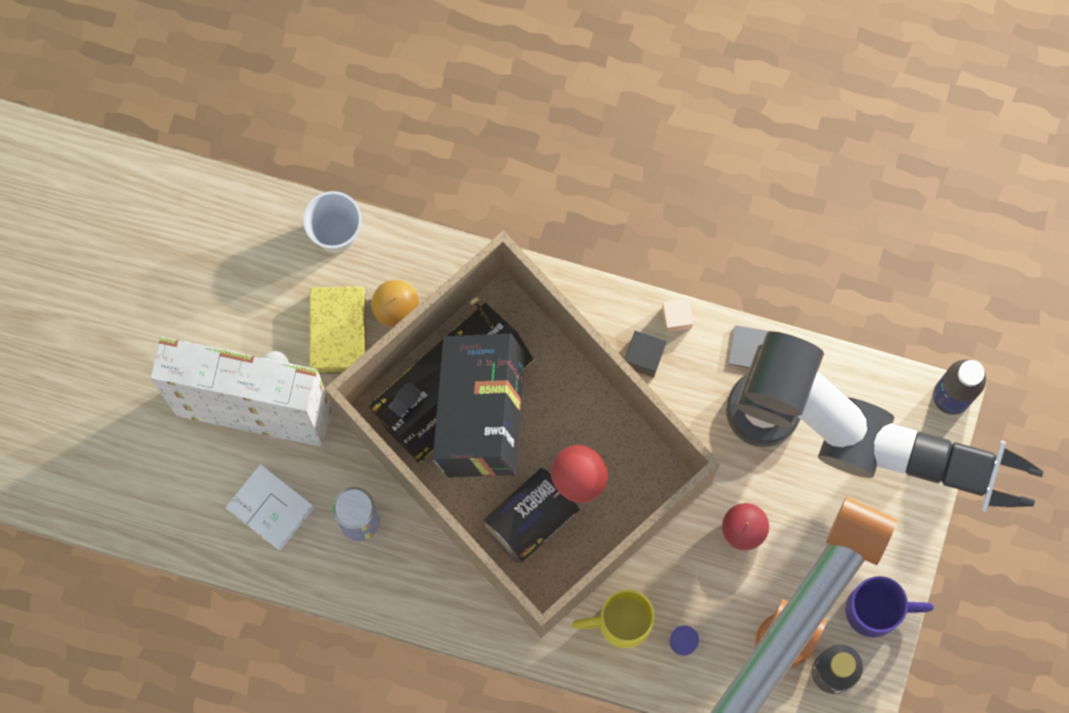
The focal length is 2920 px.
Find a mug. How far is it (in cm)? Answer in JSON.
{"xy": [879, 606], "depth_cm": 375.3}
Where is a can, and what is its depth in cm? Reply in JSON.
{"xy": [529, 516], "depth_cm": 369.9}
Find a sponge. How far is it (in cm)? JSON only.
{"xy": [336, 327], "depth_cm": 378.5}
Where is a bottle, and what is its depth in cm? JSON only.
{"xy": [960, 386], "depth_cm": 367.1}
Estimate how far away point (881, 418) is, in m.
3.636
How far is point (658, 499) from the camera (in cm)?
377.9
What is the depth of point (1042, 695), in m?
4.615
